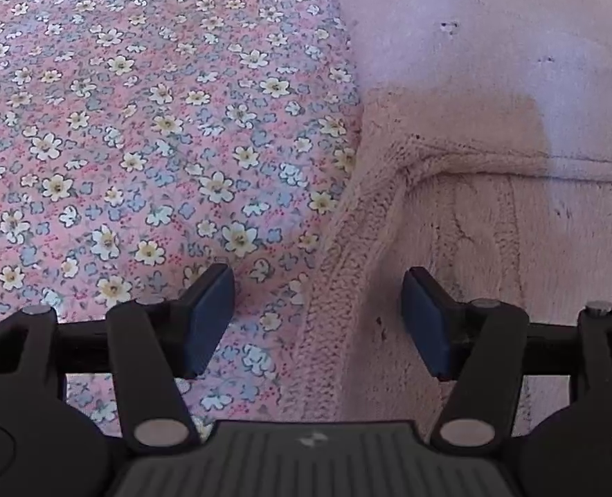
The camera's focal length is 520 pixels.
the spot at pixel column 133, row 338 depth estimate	0.090 metres
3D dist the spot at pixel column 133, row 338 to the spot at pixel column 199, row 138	0.134 metres
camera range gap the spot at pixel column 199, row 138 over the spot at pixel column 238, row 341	0.037 metres
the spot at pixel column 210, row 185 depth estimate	0.198 metres
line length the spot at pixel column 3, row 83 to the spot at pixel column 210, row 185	0.125 metres
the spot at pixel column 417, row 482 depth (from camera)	0.057 metres
